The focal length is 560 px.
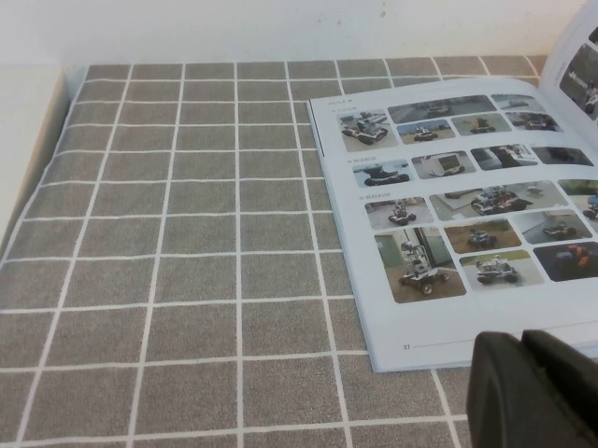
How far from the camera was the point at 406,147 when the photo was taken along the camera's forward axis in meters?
0.43

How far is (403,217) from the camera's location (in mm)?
366

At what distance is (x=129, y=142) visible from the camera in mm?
442

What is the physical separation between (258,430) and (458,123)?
0.30m

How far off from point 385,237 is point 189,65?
0.30m

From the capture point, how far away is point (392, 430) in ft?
0.84

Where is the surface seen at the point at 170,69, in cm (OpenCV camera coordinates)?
(-11.9, -15.6, 54.2)

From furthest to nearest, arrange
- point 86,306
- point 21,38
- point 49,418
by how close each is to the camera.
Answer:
1. point 21,38
2. point 86,306
3. point 49,418

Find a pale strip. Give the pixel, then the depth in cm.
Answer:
(23,140), 44.4 cm

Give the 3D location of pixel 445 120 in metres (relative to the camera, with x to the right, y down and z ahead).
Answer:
(0.120, -0.090, 0.456)

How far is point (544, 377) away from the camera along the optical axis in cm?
9.0

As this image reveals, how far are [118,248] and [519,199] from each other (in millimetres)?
259

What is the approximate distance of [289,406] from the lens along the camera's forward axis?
0.870 feet

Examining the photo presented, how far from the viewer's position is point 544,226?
35.1 cm

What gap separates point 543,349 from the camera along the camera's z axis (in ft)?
0.33

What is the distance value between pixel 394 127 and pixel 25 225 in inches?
11.01

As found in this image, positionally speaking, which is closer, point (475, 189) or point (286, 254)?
point (286, 254)

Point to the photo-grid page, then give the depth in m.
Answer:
(448, 215), 0.365 m

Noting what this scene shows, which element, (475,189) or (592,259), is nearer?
(592,259)
